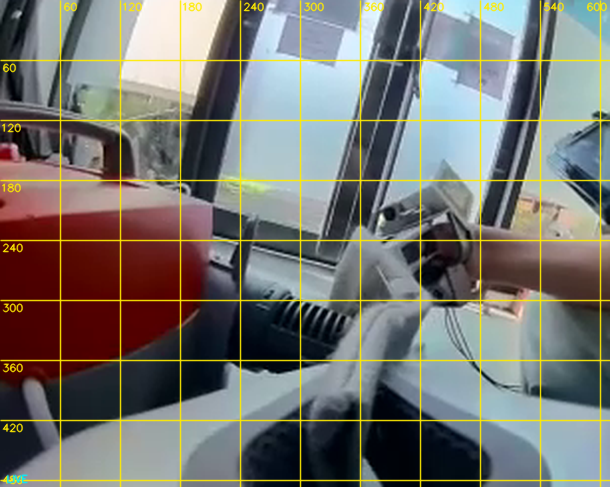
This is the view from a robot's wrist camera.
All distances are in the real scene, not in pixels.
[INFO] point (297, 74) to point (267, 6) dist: 1.3 feet.
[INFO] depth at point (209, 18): 4.4 feet.
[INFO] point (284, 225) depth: 5.1 feet.
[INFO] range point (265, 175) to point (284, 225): 0.9 feet.
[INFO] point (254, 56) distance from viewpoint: 4.4 feet.
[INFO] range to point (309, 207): 5.0 feet.
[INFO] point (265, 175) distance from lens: 4.9 feet.
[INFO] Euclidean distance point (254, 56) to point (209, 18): 1.2 feet.
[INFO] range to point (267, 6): 4.2 feet.
